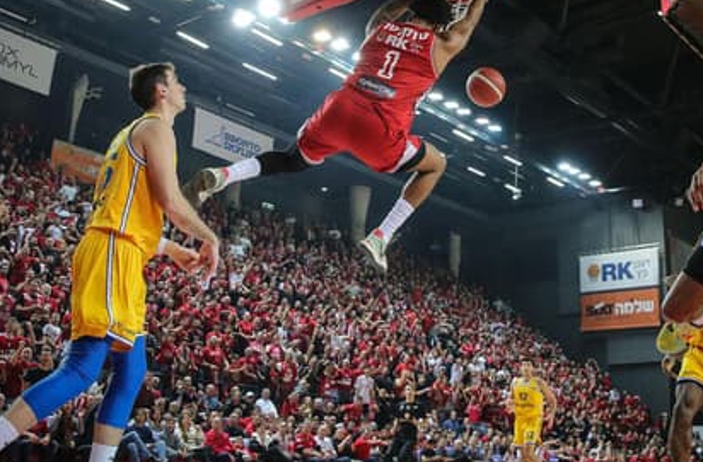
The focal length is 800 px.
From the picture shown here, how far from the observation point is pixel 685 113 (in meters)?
18.4

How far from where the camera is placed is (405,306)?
67.3ft

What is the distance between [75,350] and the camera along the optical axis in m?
3.46

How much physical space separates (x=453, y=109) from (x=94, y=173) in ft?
26.8

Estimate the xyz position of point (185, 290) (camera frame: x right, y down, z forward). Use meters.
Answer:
(-2.82, 1.00, 13.86)

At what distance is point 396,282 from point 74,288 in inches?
726

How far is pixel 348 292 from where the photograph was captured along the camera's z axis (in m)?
18.7

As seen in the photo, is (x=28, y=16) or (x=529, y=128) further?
(x=529, y=128)

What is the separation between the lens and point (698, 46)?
8776 millimetres

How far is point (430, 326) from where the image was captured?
20.1 meters

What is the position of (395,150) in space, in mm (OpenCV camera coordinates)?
(251, -463, 4586)

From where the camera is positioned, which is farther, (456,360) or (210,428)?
(456,360)

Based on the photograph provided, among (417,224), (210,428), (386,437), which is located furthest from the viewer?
(417,224)

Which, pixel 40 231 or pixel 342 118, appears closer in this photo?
pixel 342 118

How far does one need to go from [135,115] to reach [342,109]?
16.4 metres

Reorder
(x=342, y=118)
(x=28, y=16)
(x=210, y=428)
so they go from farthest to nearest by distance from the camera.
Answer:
(x=28, y=16) > (x=210, y=428) > (x=342, y=118)

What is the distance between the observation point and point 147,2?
15.1 metres

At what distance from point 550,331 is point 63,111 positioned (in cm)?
1691

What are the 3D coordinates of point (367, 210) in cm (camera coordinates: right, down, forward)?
(50, -64, 2453)

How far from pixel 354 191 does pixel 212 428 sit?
44.2 feet

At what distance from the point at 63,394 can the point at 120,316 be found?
1.25 feet

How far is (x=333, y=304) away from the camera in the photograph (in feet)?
57.1

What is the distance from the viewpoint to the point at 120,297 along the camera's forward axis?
11.6 feet
